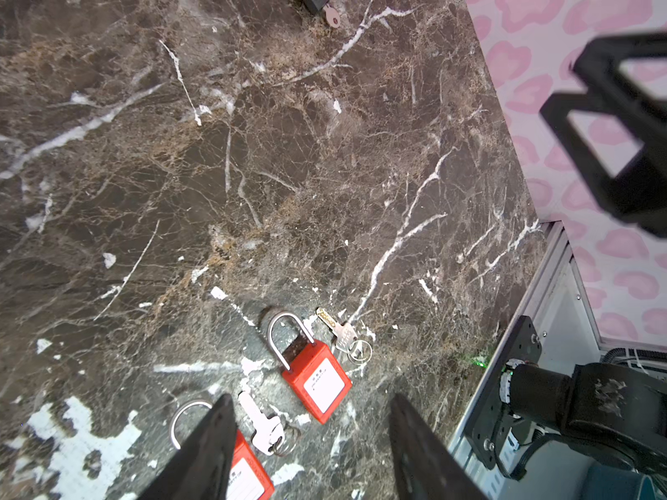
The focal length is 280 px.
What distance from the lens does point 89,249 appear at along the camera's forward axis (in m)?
0.153

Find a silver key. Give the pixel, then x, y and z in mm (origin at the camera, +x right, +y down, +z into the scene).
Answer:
[265,426], at (-53, 126, 210)

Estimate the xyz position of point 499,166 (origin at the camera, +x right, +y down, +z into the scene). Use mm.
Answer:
(242, -116, 435)

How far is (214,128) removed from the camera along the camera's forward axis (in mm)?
197

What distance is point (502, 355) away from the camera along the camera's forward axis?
40.8cm

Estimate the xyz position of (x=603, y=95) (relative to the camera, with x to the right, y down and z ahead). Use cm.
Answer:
(13.1, -7.1, 15.0)

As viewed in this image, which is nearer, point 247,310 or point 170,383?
point 170,383

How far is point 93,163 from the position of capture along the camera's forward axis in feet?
0.510

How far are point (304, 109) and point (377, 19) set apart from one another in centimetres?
14.4

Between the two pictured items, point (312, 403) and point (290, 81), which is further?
point (290, 81)

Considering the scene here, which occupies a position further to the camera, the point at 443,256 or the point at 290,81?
the point at 443,256

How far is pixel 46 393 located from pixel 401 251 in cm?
29.1

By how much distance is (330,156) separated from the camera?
25.7 centimetres

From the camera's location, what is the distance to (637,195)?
18.7 cm

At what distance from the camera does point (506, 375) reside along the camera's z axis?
384 millimetres

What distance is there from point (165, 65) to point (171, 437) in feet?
0.747

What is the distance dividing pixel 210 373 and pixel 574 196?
62.8 cm

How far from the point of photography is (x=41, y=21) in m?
0.144
